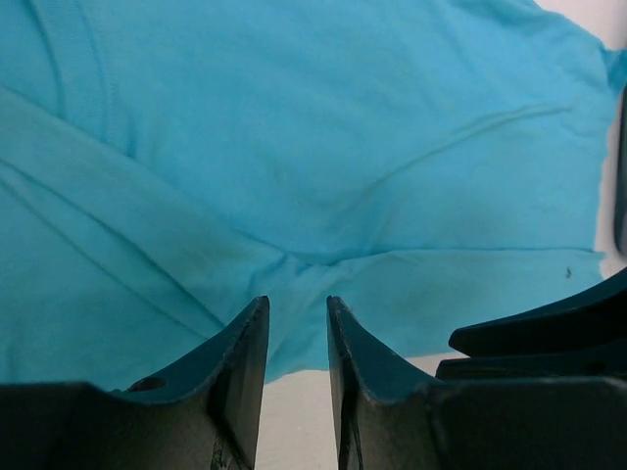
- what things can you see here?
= blue fabric, black gripper fingers, a pale surface, dark objects at the right edge
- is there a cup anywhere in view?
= no, there isn't one
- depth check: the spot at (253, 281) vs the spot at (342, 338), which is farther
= spot at (253, 281)
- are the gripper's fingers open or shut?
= open, with a gap between them
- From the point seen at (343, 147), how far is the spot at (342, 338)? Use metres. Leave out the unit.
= 0.165
